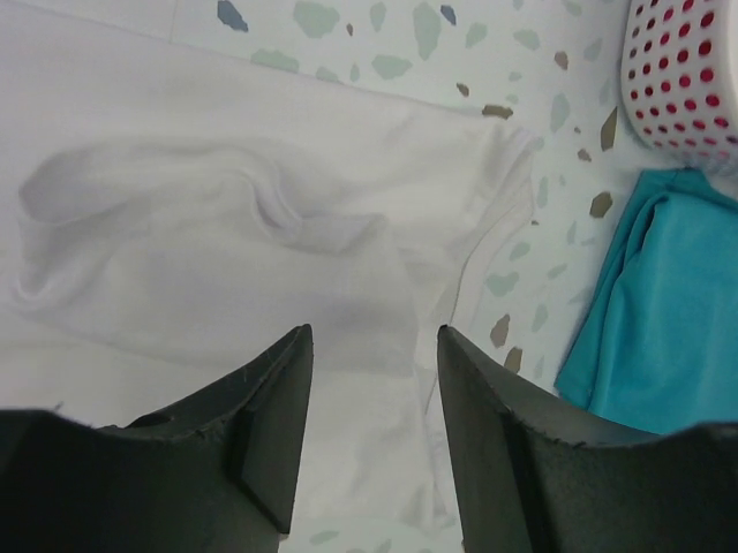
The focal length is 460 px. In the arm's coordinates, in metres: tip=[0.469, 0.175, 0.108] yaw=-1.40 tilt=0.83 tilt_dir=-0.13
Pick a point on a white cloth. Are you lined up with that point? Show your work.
White cloth: pixel (326, 206)
Where the gripper would land if lowered straight down: (322, 303)
Gap right in the image ≈ 0.003 m
Gap up in the image ≈ 0.050 m
Image right, in the arm's axes = (cos(yaw), sin(yaw)) = (cos(-1.40), sin(-1.40)) = (0.170, -0.985)
Image up, in the arm's axes = (-sin(yaw), cos(yaw)) = (0.985, 0.170)
Move = gap right * image right + gap up * image up = 0.003 * (0.170, -0.985) + 0.050 * (0.985, 0.170) = (0.050, 0.006) m
New position = tip + move = (0.469, 0.175) + (0.050, 0.006) = (0.519, 0.181) m
Length of the move = sqrt(0.050^2 + 0.006^2) = 0.050 m
Lined up (within 0.02 m)? 0.050 >= 0.02, so no
